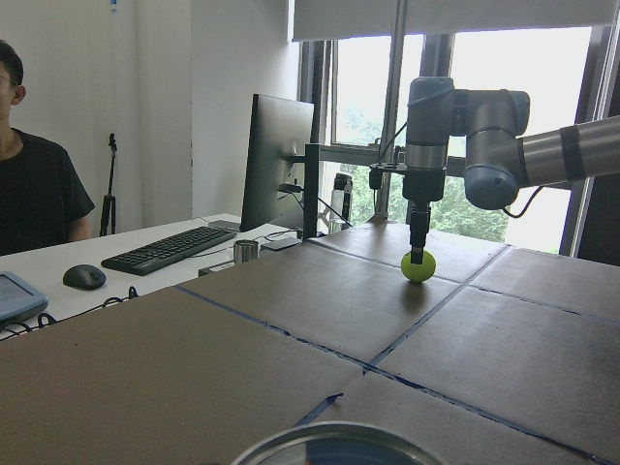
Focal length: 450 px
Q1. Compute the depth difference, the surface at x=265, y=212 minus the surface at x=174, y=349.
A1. 22.0 inches

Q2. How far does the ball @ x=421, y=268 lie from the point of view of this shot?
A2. 34.4 inches

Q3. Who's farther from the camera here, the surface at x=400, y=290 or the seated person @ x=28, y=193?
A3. the seated person @ x=28, y=193

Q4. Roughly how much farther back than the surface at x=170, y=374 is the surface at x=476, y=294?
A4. 12.3 inches

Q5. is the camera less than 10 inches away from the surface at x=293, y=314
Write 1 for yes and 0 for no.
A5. 0

